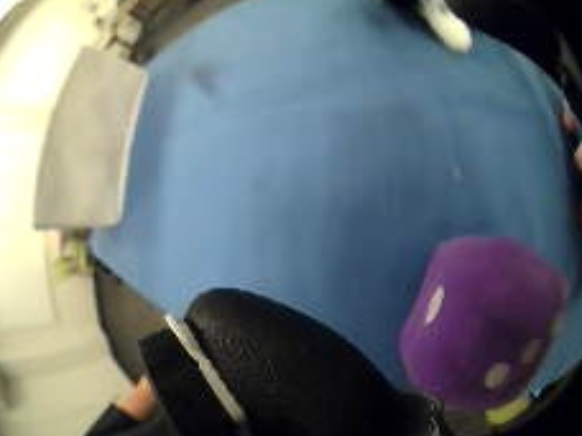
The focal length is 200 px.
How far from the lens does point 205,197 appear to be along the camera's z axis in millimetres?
206

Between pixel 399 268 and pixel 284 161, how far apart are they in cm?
12.9

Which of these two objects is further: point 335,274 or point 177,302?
point 177,302

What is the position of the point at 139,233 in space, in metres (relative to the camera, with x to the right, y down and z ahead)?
(-0.231, 0.028, 0.247)

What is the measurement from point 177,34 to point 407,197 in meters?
2.842

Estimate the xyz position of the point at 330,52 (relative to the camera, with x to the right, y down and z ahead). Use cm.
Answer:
(5.0, -16.3, 16.2)

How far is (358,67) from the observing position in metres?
0.154

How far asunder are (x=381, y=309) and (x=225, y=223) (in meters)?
0.162

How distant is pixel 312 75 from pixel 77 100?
0.347 meters

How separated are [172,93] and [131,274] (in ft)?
1.027

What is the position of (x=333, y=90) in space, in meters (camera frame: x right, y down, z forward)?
(0.044, -0.114, 0.163)

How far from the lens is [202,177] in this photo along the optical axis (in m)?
0.208

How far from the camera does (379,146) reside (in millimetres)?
152

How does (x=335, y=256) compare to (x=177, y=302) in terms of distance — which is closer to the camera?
(x=335, y=256)

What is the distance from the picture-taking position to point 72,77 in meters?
0.131

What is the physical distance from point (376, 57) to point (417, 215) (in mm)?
143

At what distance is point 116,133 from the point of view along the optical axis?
22.6cm

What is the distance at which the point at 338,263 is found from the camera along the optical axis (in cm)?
15.9

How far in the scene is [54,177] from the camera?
0.474ft

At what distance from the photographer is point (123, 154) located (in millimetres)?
245
